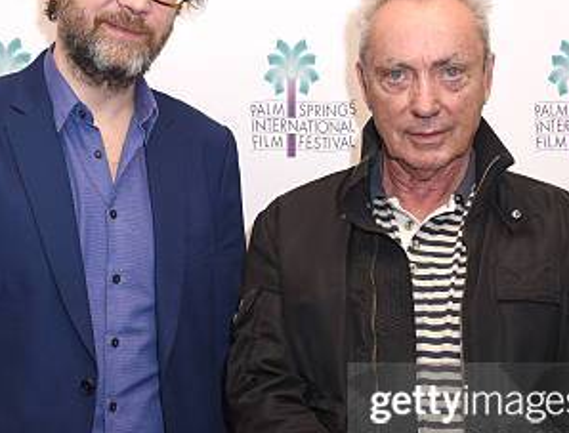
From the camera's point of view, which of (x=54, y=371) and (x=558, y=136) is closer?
(x=54, y=371)

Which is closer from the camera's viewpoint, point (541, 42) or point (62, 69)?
point (62, 69)

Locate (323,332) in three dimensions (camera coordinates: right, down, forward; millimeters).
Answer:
(63, 188, 1696)

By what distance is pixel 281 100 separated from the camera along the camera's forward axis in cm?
252

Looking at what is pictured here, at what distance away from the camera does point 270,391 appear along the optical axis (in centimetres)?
169

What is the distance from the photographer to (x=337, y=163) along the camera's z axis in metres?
2.54

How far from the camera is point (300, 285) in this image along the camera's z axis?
1.73 m

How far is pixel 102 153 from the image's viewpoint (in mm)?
1845

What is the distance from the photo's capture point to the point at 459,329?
1.67m

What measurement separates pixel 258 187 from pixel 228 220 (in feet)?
1.79

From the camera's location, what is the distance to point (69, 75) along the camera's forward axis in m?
1.90

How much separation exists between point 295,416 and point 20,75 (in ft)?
2.58

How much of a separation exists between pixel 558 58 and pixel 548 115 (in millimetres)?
137

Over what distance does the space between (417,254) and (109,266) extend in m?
0.52

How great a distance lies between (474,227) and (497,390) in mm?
265

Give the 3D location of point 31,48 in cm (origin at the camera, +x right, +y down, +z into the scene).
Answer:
(-59, -39, 246)

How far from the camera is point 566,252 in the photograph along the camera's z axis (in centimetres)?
171

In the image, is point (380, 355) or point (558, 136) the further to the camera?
point (558, 136)

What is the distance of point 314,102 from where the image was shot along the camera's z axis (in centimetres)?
252

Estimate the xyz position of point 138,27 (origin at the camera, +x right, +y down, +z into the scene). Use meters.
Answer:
(-0.26, -0.33, 1.84)

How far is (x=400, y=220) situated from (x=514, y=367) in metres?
0.31
